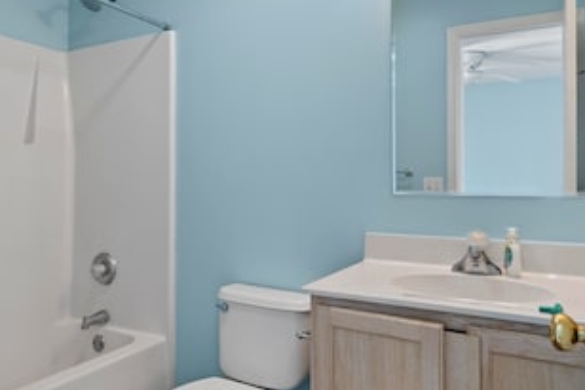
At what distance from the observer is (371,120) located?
1.88 m

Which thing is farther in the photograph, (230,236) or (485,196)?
(230,236)

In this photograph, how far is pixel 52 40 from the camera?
2.50 m

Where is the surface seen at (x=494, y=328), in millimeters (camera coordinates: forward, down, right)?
(1222, 313, 475)

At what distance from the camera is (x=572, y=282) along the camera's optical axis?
154cm

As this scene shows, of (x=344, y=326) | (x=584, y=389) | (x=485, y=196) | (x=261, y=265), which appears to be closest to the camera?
(x=584, y=389)

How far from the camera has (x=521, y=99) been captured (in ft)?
5.47

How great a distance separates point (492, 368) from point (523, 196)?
66cm

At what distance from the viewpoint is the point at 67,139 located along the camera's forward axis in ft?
8.33

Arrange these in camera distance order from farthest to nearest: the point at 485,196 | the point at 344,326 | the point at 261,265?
the point at 261,265
the point at 485,196
the point at 344,326

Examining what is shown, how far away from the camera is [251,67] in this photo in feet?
6.84

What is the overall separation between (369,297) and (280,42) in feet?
3.82

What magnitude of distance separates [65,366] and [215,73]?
1.64 m

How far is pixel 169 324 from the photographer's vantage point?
2.30 meters

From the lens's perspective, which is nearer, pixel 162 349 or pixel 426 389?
pixel 426 389

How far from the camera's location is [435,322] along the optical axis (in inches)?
50.5

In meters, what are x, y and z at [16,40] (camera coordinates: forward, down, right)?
(2.31, -0.78, -1.40)

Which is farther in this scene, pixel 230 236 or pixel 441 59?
pixel 230 236

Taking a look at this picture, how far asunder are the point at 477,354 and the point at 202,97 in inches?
60.7

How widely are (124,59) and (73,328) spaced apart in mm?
1403

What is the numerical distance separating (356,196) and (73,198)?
158 centimetres

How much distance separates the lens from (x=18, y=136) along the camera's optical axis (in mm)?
2309

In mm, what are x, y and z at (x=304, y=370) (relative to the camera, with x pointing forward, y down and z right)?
(1865, 647, 35)
